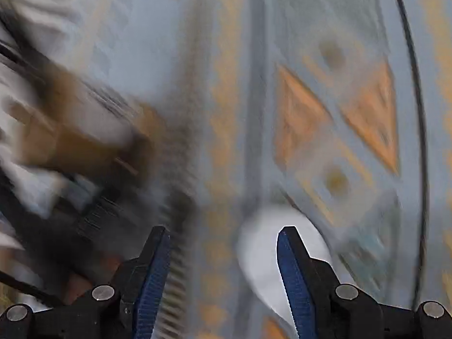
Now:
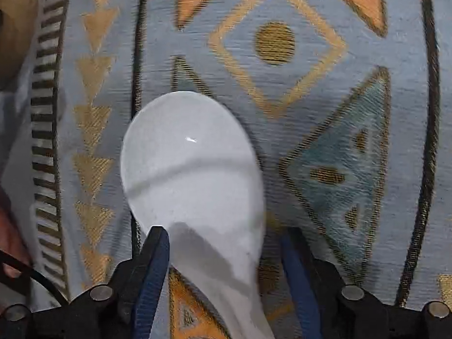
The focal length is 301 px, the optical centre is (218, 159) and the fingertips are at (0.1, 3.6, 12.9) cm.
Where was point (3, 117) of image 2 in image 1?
[133, 209]
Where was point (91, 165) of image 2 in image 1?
[216, 250]
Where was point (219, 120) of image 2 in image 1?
[304, 226]
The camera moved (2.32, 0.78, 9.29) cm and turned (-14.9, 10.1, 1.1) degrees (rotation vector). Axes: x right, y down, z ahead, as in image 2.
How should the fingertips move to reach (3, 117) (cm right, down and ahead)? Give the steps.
Same point in image 1: (133, 209)
Lens distortion: too large to triangulate
Depth by eye ≈ 18.1 cm
Right of the camera ≈ -16.2 cm
Down from the camera ≈ -3.2 cm
From the fingertips = (right, down, depth) - fingertips = (-16.2, -3.2, 18.1) - (0.1, 3.6, 12.9) = (-16.3, -6.8, 5.2) cm
Between the fingers? no
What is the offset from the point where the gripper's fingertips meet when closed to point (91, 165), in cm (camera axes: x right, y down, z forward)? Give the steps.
Same point in image 1: (216, 250)
Lens distortion: too large to triangulate
Depth by eye ≈ 15.0 cm
Right of the camera ≈ -6.8 cm
Down from the camera ≈ 0.3 cm
From the fingertips = (right, down, depth) - fingertips = (-6.8, 0.3, 15.0) - (0.1, 3.6, 12.9) = (-6.9, -3.3, 2.1) cm
Between the fingers? no
